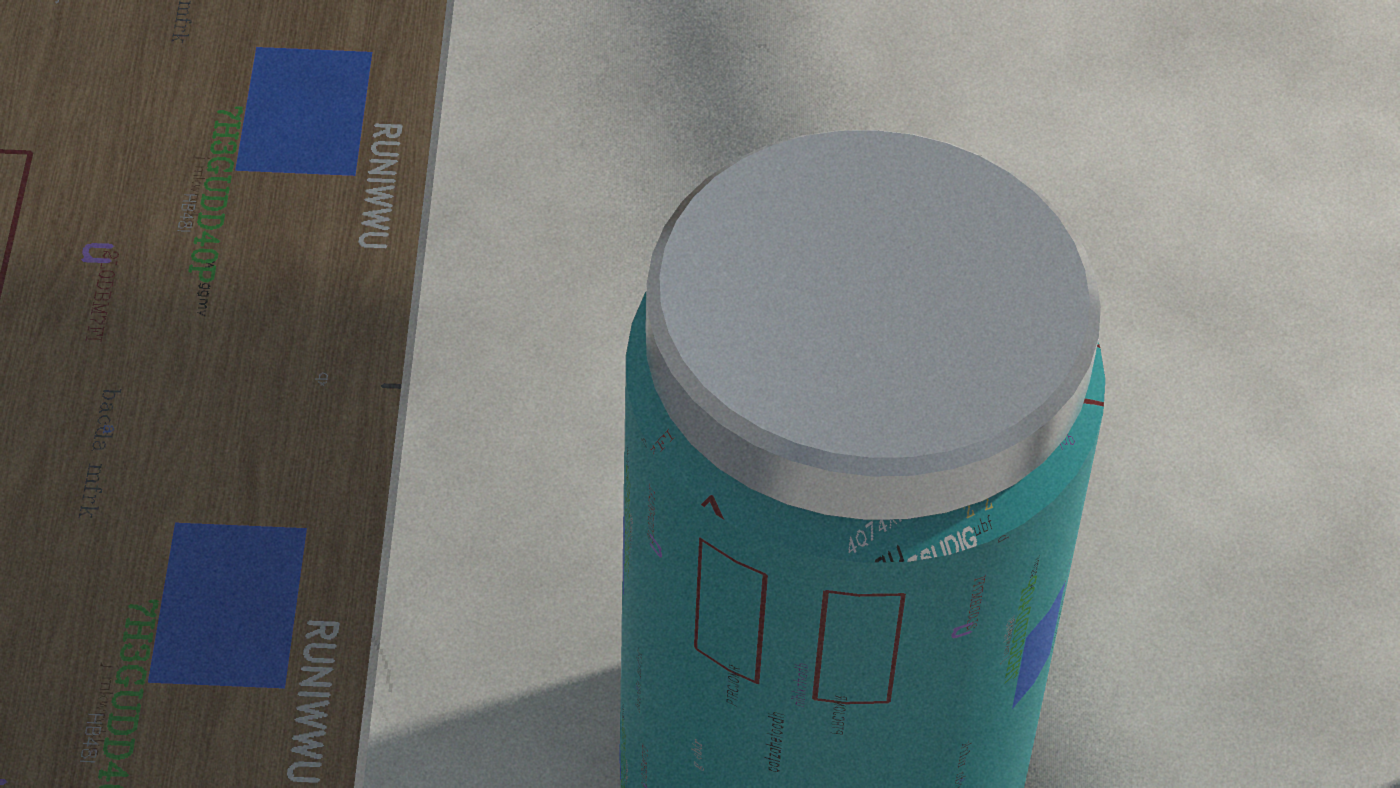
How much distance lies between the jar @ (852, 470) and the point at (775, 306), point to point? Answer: They're about 33 mm apart.
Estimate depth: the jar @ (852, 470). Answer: Looks like 465 mm.
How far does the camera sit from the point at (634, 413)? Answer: It's about 494 mm away.
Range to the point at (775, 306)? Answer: Maybe 483 mm.
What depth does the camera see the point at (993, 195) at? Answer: Roughly 499 mm.
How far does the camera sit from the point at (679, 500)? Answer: Its depth is about 488 mm.
